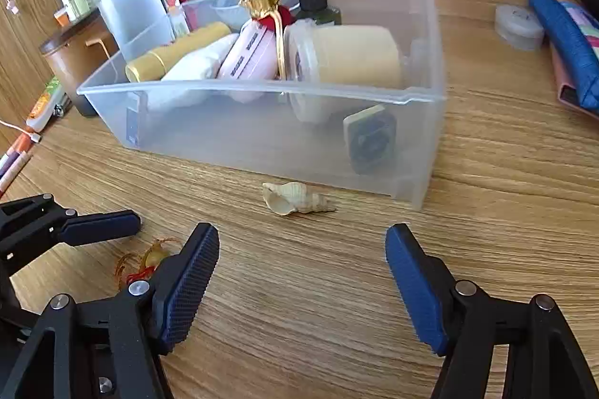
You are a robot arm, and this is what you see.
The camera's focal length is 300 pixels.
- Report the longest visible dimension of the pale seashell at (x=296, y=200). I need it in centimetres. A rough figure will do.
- 4 cm
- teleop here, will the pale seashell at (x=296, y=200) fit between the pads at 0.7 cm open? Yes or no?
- no
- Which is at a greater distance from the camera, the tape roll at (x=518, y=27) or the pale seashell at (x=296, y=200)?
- the tape roll
